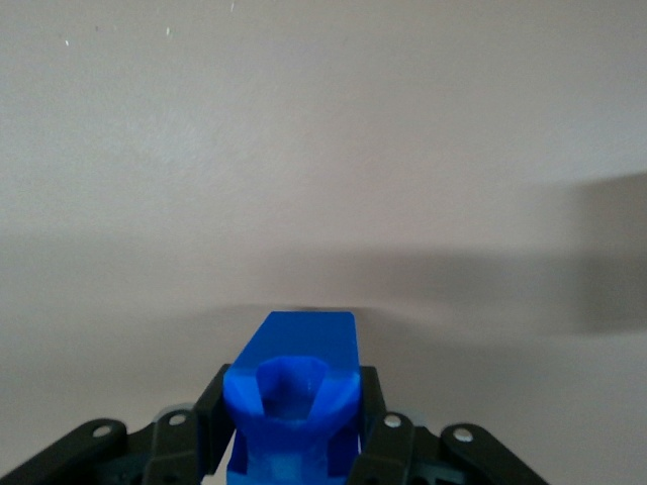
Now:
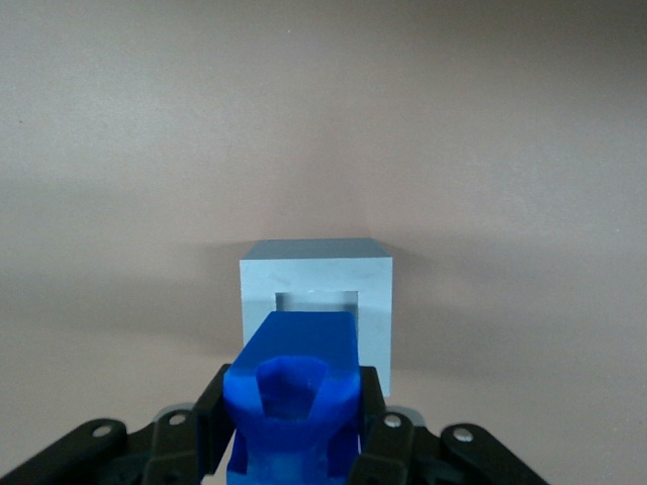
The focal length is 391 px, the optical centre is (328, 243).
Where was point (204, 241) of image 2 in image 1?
[568, 186]
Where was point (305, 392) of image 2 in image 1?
moved
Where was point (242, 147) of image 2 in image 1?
[620, 57]
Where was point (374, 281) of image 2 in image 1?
out of view
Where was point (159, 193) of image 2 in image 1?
[511, 127]
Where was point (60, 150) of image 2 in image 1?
[387, 81]
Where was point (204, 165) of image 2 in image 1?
[570, 86]
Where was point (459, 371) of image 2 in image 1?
out of view
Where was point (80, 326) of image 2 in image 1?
[406, 308]
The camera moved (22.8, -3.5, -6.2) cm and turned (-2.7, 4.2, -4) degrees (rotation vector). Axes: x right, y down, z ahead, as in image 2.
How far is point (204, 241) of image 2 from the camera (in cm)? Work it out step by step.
In image 1: (568, 186)
Lens distortion: small
With the camera's turn undone = (568, 186) rotated by (2.7, -4.2, 4) degrees = (535, 185)
Parallax in x = 535 - 204 = 331 px
Pixels from centre = 535 - 328 = 207 px
Depth = (focal length * move right - pixels from centre * move ahead) / parallax = (391 * 22.8 - 207 * (-6.2)) / 331 = (8914.8 - (-1283.4)) / 331 = 10198.2 / 331 = 30.8 cm
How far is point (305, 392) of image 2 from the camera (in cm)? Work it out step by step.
In image 1: it moved, so can't triangulate
Depth: about 14.2 cm
